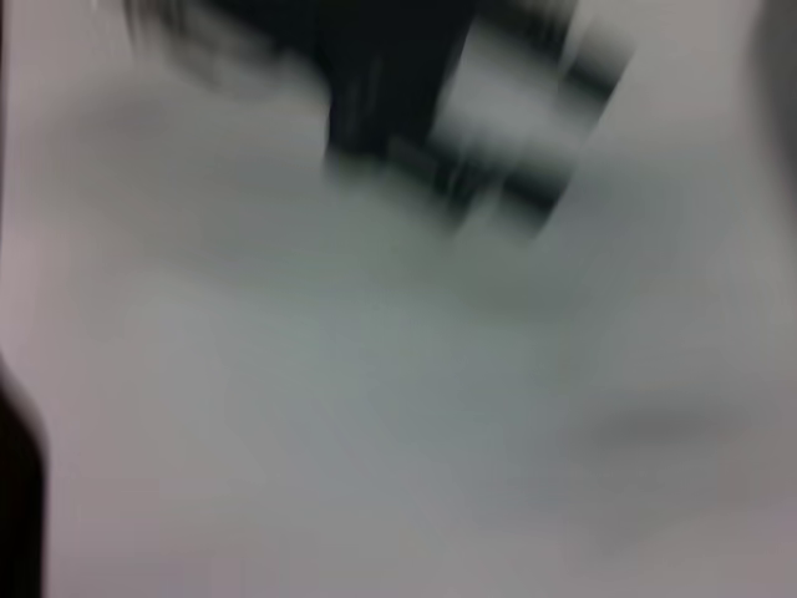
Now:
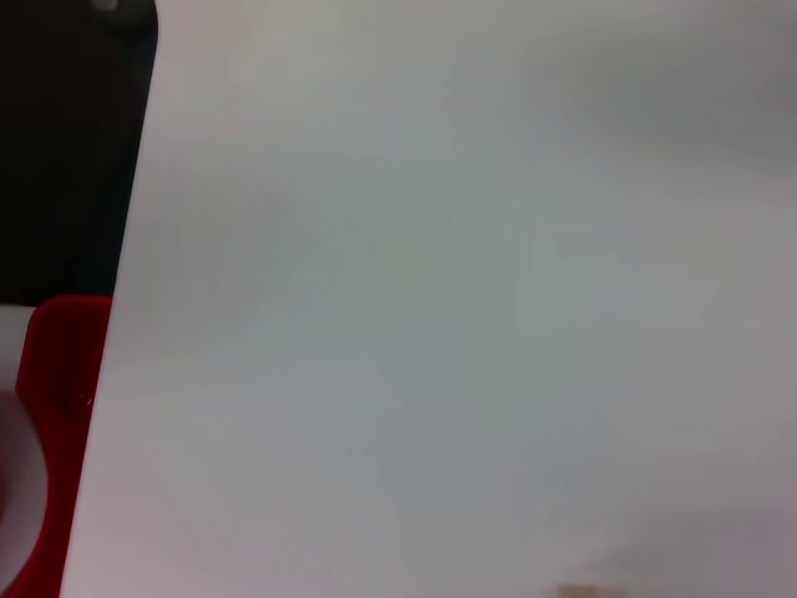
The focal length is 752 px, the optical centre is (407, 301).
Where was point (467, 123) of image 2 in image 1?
[319, 438]
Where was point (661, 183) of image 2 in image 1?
[483, 452]
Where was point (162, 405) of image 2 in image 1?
out of view
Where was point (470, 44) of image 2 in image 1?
[308, 367]
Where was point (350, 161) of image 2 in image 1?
[228, 497]
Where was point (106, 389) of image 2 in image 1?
out of view
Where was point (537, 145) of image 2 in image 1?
[379, 442]
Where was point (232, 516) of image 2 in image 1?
out of view
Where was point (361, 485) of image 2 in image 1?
out of view
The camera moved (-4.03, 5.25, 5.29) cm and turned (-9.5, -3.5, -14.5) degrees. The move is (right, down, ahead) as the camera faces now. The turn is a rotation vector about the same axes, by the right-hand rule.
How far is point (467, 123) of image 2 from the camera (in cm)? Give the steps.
Match in image 1: (319, 438)
Lens distortion: small
Without the rotation = (319, 438) rotated by (9.5, 3.5, 14.5) degrees = (351, 293)
Parallax in y = 293 − 123 = 170 px
Pixels from centre = 293 − 301 = -8 px
Depth = (focal length × move down − pixels from centre × move ahead) / parallax = (752 × 5.25 − (-8) × 5.29) / 170 = (3948 − (-42.32)) / 170 = 3990.32 / 170 = 23.5 cm
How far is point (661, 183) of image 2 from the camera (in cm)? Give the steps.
Match in image 1: (483, 452)
Lens distortion: small
Without the rotation = (483, 452) rotated by (9.5, 3.5, 14.5) degrees = (503, 347)
Parallax in y = 347 − 183 = 164 px
Pixels from centre = 347 − 301 = 46 px
Depth = (focal length × move down − pixels from centre × move ahead) / parallax = (752 × 5.25 − 46 × 5.29) / 164 = (3948 − 243.34) / 164 = 3704.66 / 164 = 22.6 cm
